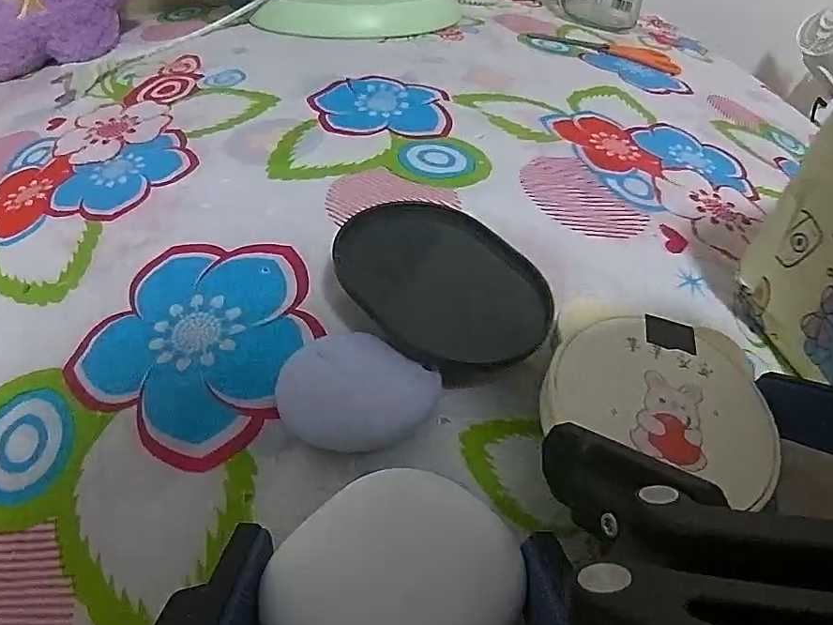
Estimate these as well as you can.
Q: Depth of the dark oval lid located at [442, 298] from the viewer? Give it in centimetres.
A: 16.6 cm, roughly.
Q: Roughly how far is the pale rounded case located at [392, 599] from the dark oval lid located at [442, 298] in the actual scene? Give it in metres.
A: Estimated: 0.093 m.
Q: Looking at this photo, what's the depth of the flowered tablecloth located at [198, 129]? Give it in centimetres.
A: It's roughly 26.2 cm from the lens.
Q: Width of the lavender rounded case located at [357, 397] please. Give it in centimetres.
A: Probably around 4.2 cm.
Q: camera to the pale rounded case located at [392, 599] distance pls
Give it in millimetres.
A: The depth is 100 mm.
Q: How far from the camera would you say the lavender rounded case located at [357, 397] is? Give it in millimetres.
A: 155 mm.
